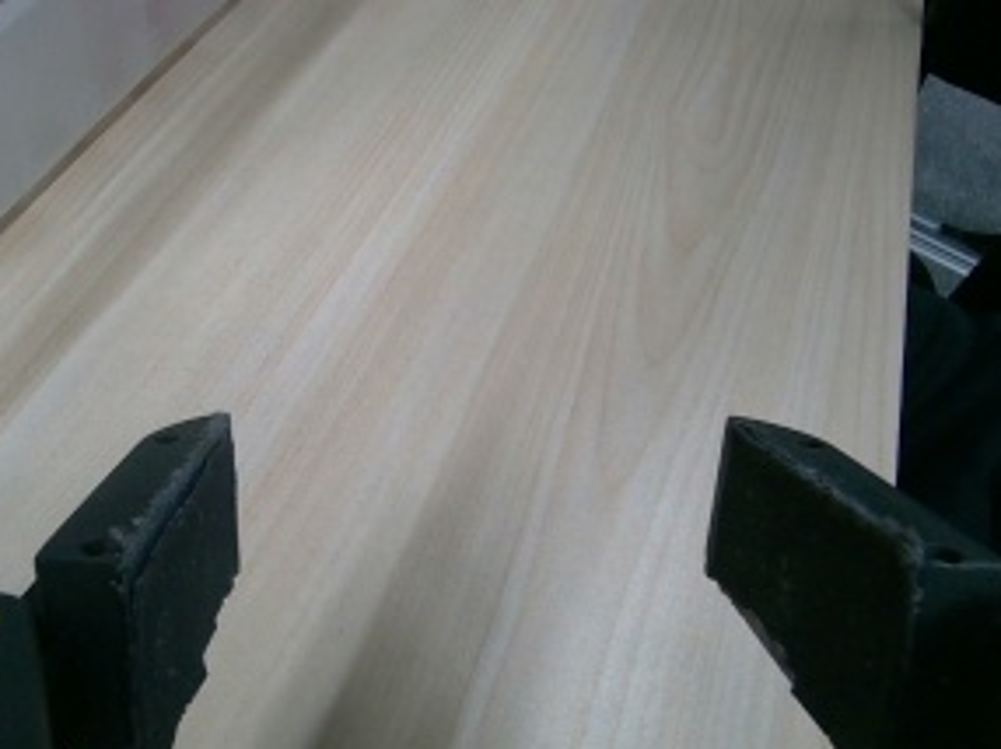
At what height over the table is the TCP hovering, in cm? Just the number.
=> 4.7
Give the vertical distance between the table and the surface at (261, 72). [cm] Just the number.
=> 0.0
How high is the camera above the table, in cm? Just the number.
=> 14.6
